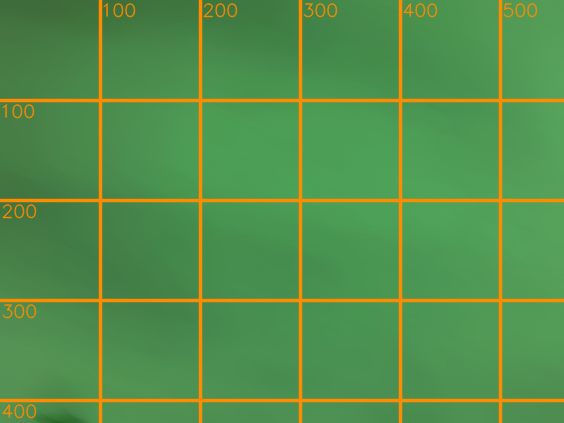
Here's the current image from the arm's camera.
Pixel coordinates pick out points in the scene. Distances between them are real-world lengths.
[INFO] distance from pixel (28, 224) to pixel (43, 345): 4.2 centimeters
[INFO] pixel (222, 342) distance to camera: 20.2 centimeters
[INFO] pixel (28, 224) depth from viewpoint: 20.9 centimeters
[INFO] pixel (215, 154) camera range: 21.8 centimeters
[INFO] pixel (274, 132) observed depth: 22.1 centimeters
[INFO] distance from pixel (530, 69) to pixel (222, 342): 14.9 centimeters
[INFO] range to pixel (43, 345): 19.9 centimeters
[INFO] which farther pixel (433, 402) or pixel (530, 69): Pixel (530, 69)
